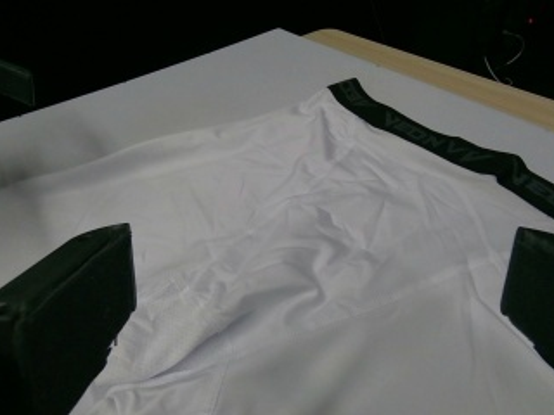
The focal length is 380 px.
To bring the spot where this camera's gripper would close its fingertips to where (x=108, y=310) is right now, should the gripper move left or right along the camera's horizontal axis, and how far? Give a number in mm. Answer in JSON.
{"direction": "left", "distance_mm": 40}

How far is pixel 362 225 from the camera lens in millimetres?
259

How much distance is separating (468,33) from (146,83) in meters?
1.254

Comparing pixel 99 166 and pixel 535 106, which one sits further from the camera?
pixel 535 106

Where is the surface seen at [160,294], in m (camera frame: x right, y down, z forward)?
(-0.071, 0.053, 0.228)

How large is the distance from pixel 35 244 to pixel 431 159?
0.314 metres

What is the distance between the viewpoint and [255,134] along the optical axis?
358 mm

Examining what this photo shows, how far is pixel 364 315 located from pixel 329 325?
0.021 metres

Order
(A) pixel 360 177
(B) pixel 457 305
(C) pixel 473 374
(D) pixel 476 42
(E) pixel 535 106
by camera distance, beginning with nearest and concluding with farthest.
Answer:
(C) pixel 473 374 → (B) pixel 457 305 → (A) pixel 360 177 → (E) pixel 535 106 → (D) pixel 476 42

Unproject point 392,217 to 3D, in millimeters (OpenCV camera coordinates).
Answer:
(80, 7, 262)

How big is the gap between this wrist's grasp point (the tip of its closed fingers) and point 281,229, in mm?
153

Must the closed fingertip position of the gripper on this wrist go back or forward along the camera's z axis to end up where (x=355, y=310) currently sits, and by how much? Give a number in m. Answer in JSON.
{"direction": "forward", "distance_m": 0.100}

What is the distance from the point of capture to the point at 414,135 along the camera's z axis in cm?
33.2

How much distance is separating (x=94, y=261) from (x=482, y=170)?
291 millimetres

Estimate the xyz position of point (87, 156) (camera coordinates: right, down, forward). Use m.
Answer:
(-0.183, -0.049, 0.364)

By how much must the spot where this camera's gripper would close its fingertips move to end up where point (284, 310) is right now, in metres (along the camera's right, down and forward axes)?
(-0.005, 0.053, 0.104)

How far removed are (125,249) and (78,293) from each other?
15mm

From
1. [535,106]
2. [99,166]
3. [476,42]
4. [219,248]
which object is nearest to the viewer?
[219,248]

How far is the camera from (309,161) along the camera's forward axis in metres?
0.320

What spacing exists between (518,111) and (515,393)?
0.324 m

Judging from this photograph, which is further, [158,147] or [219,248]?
[158,147]

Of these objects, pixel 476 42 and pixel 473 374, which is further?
pixel 476 42

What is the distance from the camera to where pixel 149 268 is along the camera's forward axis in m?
0.250

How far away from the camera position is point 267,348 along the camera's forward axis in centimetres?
20.0

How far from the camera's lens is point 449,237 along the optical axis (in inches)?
9.59

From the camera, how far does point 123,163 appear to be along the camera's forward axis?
34.0 cm

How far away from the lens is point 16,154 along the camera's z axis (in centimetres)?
37.9
